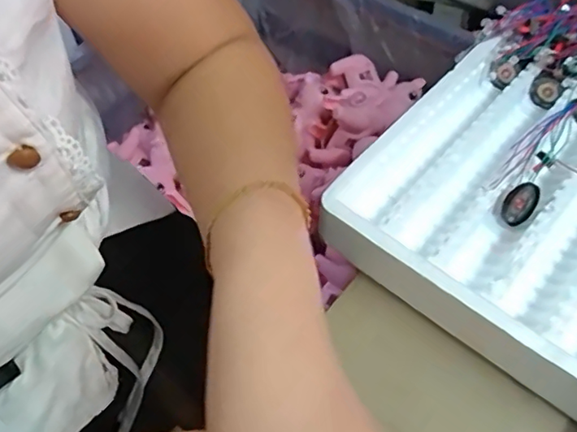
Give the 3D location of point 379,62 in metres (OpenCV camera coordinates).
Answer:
(0.175, -0.293, 1.058)

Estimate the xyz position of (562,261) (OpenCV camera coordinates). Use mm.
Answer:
(163, 27, 328)

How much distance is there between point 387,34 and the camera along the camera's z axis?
1027 millimetres

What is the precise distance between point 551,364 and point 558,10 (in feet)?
0.893

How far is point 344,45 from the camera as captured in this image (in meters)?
1.106

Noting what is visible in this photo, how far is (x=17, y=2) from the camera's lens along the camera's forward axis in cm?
18.7

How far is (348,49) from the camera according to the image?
3.621 ft

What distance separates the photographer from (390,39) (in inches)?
40.72

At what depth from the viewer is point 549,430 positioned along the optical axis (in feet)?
0.904

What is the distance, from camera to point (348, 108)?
2.908ft

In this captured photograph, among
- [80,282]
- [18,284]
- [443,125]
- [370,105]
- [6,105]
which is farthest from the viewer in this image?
[370,105]

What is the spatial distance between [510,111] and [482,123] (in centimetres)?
3.6

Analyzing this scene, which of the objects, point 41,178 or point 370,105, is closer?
point 41,178

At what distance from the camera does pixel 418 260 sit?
292 mm

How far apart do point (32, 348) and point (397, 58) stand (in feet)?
2.930

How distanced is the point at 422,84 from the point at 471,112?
0.647 meters

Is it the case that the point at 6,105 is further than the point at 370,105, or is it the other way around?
the point at 370,105

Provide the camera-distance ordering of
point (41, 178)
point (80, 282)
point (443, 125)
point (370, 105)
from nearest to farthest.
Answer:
point (41, 178)
point (80, 282)
point (443, 125)
point (370, 105)

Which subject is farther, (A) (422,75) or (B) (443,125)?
(A) (422,75)

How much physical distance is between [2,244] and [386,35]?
930mm

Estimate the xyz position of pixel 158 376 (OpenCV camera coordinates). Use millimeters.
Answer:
(-93, 116, 399)

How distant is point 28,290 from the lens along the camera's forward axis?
255mm
